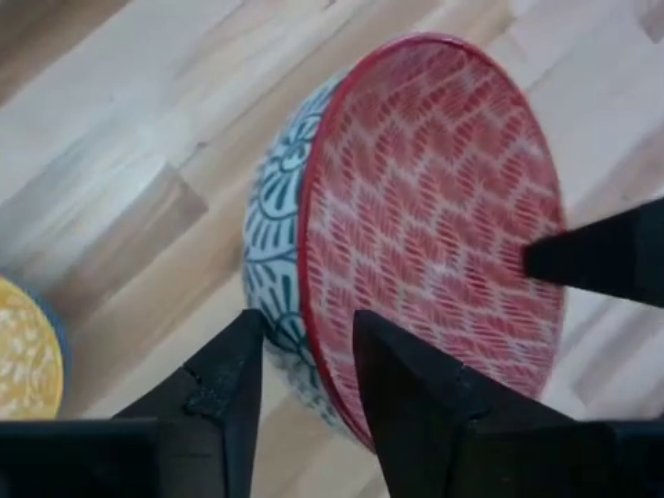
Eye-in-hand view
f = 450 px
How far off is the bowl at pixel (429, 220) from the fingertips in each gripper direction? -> right 4.9 cm, up 1.1 cm, forward 6.3 cm
